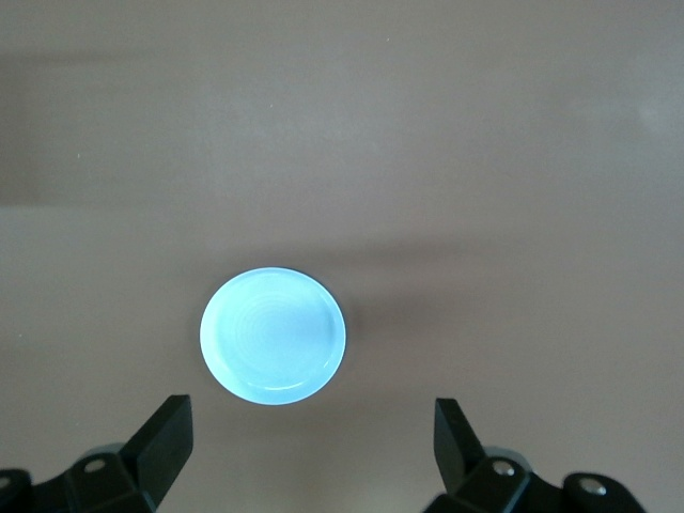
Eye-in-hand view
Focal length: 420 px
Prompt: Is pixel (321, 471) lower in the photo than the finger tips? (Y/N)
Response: Y

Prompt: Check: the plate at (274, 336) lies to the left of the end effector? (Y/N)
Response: Y

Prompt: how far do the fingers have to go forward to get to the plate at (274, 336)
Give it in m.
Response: 0.37 m

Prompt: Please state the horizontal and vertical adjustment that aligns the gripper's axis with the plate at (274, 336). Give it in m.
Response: 0.08 m to the left, 0.09 m down

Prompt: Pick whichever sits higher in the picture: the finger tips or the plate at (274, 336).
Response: the plate at (274, 336)

